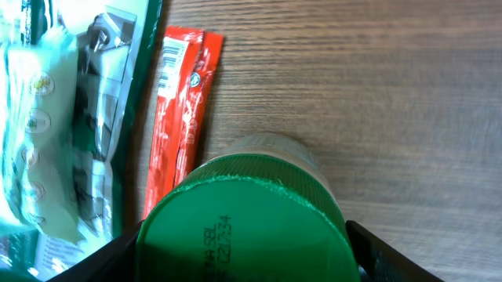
offset from gripper axis to the green packet near x=112, y=27 = 7.5 centimeters left, then 7.0 centimeters up.
the round container near x=246, y=225 above/below tool axis (wrist cam) = 2.3 centimeters up.
TCP to the green packet near x=112, y=27 along tool axis = 8.0 centimeters.
